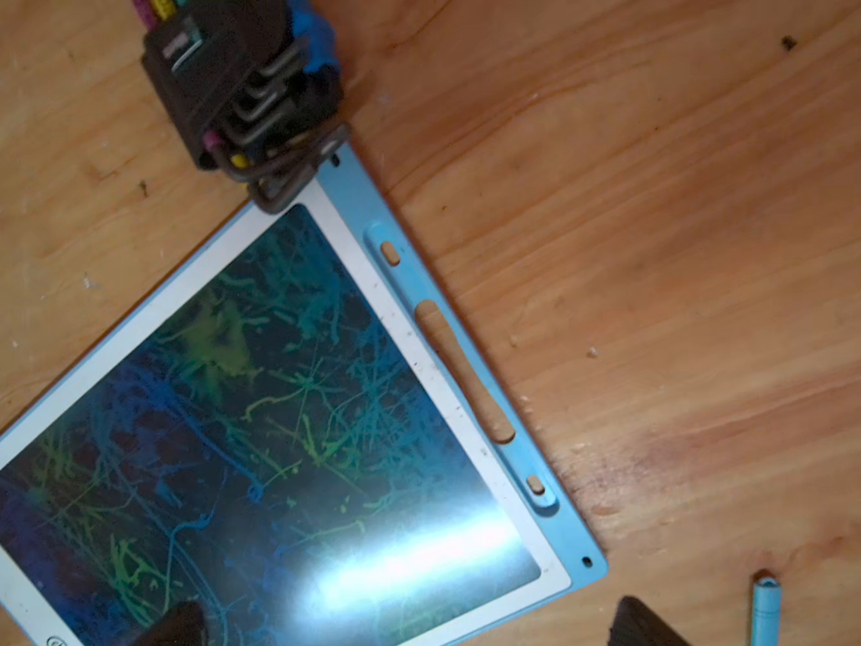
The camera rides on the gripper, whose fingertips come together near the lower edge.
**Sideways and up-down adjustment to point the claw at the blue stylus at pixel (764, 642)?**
right: 5.4 inches, down: 2.9 inches

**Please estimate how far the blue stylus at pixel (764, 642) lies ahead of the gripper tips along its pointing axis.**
1.8 inches

